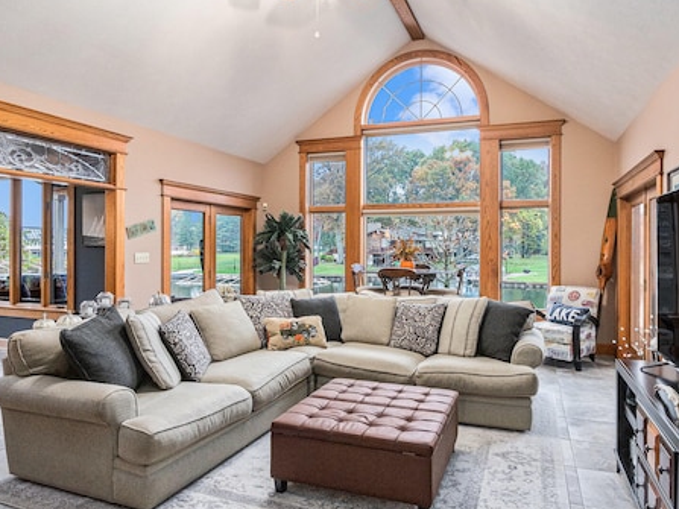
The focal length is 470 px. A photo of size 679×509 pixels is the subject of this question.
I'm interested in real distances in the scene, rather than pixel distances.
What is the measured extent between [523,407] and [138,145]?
461 cm

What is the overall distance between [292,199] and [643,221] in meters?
4.73

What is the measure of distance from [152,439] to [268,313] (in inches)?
77.1

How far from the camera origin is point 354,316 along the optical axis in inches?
175

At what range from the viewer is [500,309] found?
12.7ft

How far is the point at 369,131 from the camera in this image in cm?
682

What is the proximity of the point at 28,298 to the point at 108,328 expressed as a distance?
15.2 feet

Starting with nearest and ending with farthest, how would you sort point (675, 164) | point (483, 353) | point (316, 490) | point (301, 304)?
point (316, 490)
point (675, 164)
point (483, 353)
point (301, 304)

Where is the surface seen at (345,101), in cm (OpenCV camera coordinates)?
(11, -231, 693)

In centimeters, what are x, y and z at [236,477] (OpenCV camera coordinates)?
(-58, 127, 277)

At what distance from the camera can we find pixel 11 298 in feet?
21.4

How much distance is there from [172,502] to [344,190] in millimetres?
5163

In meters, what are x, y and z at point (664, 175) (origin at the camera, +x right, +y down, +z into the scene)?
(2.52, -0.61, 3.43)

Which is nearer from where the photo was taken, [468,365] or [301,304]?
[468,365]

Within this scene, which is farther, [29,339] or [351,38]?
[351,38]

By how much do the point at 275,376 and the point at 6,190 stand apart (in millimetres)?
5458

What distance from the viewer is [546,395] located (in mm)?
4097

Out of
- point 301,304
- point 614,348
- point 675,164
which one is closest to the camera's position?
point 675,164

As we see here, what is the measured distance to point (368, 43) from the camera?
19.4 feet

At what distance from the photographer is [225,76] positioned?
513 cm

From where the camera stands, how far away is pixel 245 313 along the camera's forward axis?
13.3 feet

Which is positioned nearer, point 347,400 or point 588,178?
point 347,400

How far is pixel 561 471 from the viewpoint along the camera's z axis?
2.72 metres
